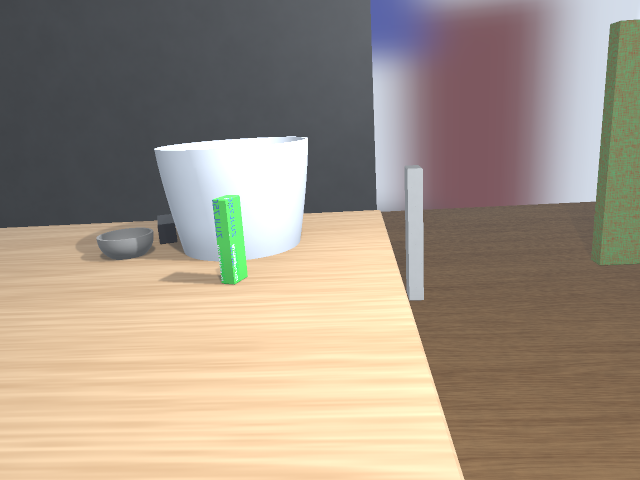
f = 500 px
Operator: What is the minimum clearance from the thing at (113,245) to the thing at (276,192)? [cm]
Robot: 2.8
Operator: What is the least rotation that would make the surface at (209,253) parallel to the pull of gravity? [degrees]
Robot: 11
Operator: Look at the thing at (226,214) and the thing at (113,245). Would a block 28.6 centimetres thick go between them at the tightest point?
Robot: No.
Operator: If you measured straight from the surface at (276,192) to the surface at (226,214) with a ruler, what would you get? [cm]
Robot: 9.2
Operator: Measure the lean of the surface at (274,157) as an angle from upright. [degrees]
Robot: 5
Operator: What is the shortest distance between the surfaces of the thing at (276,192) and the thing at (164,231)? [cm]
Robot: 1.7
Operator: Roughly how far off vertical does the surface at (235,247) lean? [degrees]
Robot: 1
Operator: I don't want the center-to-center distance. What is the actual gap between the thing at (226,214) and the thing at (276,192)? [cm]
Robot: 3.8
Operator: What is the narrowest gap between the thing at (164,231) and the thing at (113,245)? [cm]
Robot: 1.6
